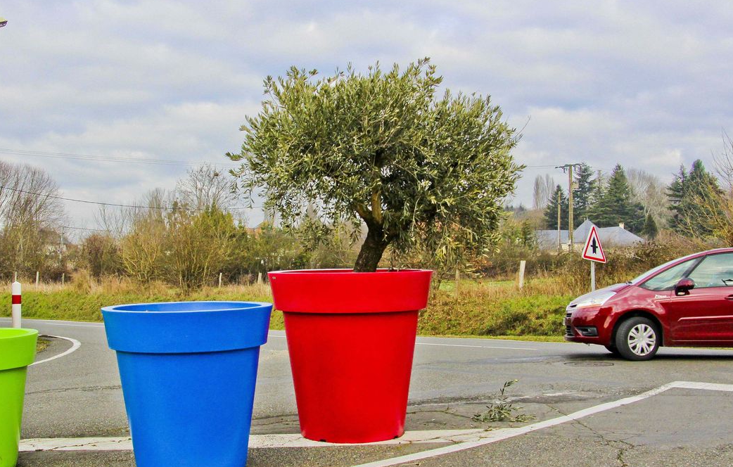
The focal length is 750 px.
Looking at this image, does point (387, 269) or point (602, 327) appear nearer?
point (387, 269)

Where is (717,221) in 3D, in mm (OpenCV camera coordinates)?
(9178, -319, 19899)

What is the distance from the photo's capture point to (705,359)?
10.3 m

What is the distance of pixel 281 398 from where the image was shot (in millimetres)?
7320

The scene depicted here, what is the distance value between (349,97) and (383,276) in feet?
5.21

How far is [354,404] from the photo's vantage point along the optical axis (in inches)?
192

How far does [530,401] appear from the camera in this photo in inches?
262

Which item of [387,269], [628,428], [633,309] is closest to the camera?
[628,428]

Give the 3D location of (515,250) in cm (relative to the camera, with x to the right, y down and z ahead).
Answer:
(663, 77, 3346)

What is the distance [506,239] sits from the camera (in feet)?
21.2

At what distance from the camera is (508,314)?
2039cm

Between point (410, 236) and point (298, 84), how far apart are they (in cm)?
148

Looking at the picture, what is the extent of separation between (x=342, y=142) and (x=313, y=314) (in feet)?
4.77

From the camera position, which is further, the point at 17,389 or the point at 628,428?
the point at 628,428

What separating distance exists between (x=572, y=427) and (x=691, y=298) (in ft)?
18.2

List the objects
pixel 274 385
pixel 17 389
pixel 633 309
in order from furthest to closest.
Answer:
pixel 633 309 > pixel 274 385 > pixel 17 389

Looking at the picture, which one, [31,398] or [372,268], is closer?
[372,268]

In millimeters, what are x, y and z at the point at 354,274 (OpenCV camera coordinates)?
(-74, 261, 4758)

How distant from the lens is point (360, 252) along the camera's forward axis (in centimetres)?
625

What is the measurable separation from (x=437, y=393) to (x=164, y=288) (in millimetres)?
26944

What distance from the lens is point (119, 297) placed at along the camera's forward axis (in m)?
31.2

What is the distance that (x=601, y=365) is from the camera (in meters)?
9.63

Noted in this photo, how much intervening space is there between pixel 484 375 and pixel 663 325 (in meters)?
2.95
